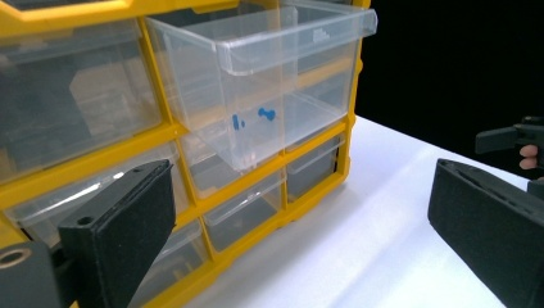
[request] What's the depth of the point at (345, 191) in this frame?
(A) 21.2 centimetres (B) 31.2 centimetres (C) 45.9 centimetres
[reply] C
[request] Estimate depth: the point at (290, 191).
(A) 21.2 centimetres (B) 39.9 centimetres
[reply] B
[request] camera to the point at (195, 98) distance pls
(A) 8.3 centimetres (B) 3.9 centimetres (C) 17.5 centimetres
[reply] C
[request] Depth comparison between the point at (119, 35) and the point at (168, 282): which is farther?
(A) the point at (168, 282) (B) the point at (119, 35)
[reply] A
